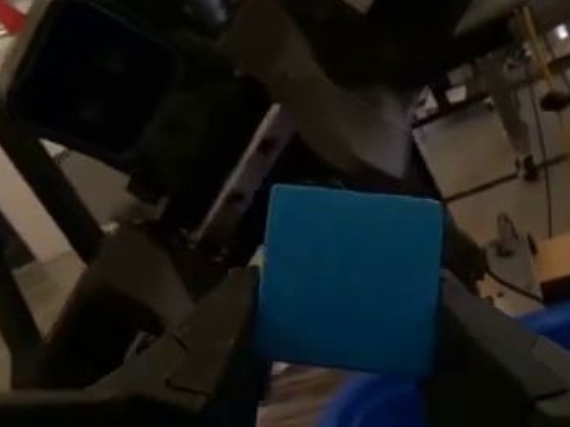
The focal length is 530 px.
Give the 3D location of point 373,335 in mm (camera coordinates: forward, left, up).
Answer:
(88, -15, -20)

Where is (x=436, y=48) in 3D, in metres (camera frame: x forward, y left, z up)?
(0.165, -0.047, 0.052)

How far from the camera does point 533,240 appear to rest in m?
0.69

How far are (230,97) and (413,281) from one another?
4.52 inches

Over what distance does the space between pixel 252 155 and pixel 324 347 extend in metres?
0.10

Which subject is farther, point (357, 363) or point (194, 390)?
point (357, 363)

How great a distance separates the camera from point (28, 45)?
16.1 cm

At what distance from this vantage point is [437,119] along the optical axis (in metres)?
3.35

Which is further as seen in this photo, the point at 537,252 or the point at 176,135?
the point at 537,252

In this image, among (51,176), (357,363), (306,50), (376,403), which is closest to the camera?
(357,363)

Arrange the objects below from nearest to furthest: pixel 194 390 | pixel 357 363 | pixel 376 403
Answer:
pixel 194 390 < pixel 357 363 < pixel 376 403

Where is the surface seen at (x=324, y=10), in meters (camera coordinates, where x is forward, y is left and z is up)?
(0.154, -0.011, 0.059)

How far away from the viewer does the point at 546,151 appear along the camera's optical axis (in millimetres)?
2383

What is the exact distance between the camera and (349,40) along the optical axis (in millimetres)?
157

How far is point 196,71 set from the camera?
18.3cm

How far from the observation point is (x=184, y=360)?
68 millimetres

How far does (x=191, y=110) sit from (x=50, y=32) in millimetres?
50

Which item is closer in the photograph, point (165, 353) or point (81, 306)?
point (165, 353)

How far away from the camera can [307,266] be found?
0.297 ft

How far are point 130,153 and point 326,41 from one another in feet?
0.26

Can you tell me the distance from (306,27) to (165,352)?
110 millimetres

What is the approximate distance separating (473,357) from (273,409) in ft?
1.74

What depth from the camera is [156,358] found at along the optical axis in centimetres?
6.8
